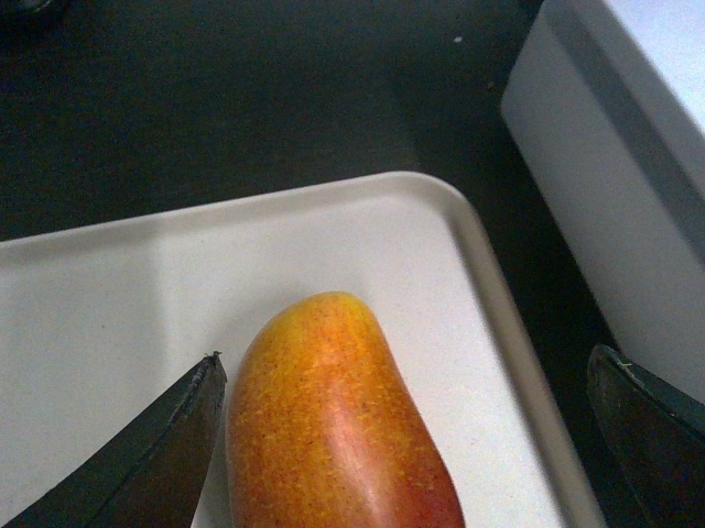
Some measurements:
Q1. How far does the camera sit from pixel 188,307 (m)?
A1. 0.182

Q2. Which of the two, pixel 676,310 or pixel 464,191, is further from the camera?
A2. pixel 464,191

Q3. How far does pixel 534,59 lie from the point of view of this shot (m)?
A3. 0.169

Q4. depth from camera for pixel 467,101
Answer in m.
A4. 0.239

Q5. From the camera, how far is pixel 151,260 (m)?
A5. 0.190

